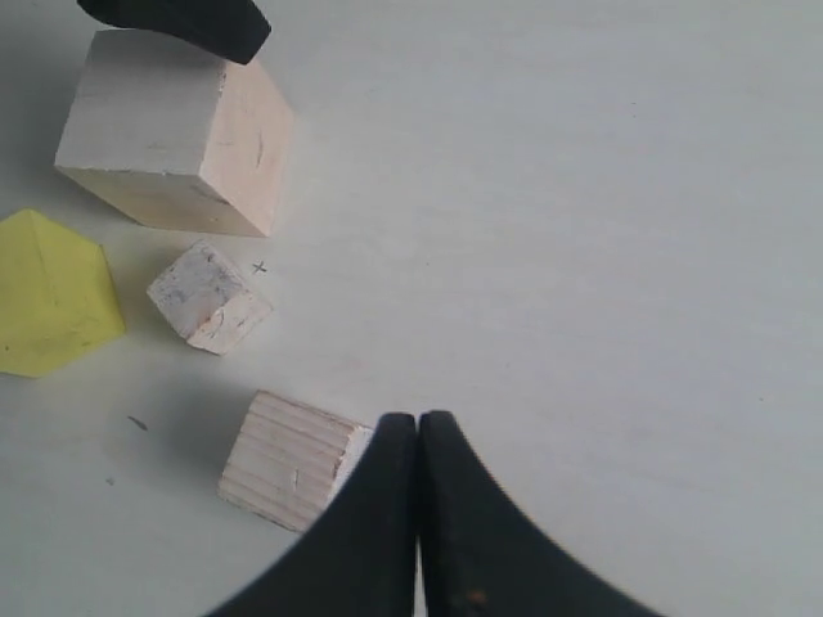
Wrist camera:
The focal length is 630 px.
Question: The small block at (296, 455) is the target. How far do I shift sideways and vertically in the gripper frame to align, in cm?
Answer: The sideways and vertical offset from the gripper's axis to the small block at (296, 455) is 4.9 cm left and 9.3 cm down.

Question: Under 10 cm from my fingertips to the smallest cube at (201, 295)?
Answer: No.

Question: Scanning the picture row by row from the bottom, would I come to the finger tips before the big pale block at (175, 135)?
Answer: Yes.

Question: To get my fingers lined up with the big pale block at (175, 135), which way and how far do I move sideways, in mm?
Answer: My estimate is 108 mm left.

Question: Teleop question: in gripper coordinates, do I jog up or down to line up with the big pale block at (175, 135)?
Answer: Move the gripper up.

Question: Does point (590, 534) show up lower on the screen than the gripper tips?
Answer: Yes.

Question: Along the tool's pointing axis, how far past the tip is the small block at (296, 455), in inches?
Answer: I'd say 5.2 in.

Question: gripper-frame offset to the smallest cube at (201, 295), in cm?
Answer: The gripper should go 10.3 cm left, 4.3 cm down and 19.6 cm forward.

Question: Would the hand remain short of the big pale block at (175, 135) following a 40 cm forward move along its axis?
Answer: No.

